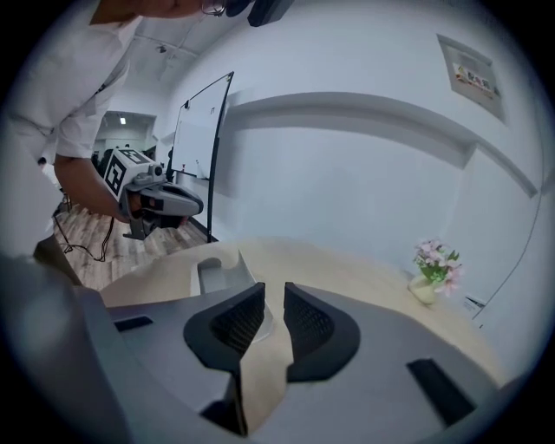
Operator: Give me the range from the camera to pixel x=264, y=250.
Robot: 36.7 cm.
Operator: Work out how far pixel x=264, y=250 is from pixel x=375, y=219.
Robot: 66.7 cm.
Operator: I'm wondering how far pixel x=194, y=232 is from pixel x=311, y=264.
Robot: 192.2 cm.
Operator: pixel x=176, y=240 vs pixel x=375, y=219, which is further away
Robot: Pixel x=176, y=240.
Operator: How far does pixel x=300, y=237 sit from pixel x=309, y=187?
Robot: 35.1 cm.
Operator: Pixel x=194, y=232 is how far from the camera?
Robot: 173.6 cm.
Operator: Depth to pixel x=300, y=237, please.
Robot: 92.3 cm.
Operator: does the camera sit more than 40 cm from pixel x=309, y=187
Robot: Yes.
